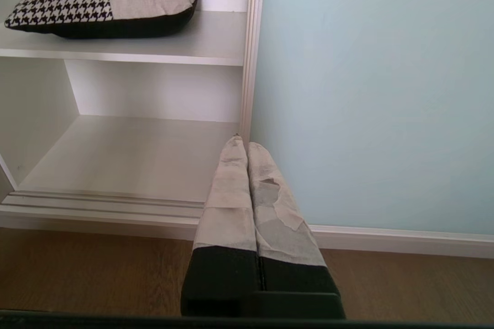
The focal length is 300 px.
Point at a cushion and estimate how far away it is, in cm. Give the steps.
Position in the image: (72, 18)
Edge pixels: (6, 19), (190, 19)
Size in the image = 190 − 6 = 184 px
True size ≈ 41.2 cm
Distance from the camera = focal length × true size ÷ size in the image = 300 × 41.2 ÷ 184 = 67.2 cm
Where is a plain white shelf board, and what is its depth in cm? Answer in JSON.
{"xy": [129, 156], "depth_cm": 110.0}
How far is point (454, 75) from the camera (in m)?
0.548
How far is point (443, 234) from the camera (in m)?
0.858
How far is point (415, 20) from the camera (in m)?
0.492
